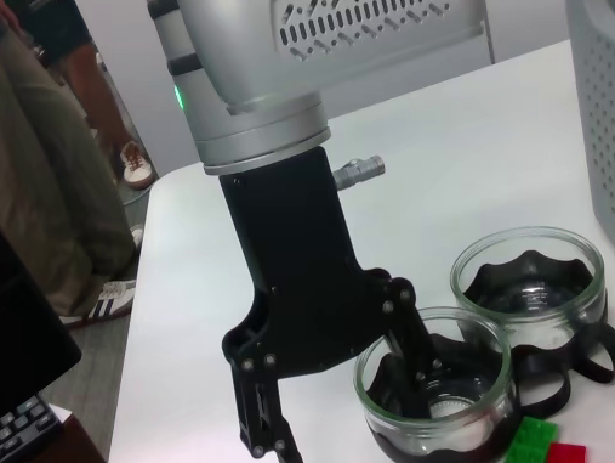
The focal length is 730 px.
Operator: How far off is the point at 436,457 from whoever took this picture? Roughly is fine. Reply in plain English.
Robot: Its depth is about 13 in.
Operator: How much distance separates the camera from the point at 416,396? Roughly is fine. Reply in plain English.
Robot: 14 in, roughly.
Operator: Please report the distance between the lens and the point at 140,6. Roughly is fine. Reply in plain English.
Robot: About 31 in.
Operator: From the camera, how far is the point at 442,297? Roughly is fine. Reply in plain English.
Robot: Approximately 18 in.
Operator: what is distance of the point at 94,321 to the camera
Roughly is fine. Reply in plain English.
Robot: Roughly 73 in.
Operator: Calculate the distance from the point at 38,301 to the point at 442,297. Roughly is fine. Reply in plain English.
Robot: approx 15 in
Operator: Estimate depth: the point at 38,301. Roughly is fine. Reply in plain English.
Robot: Around 26 in.
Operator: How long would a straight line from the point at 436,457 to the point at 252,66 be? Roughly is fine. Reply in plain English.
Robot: Straight line: 8 in.
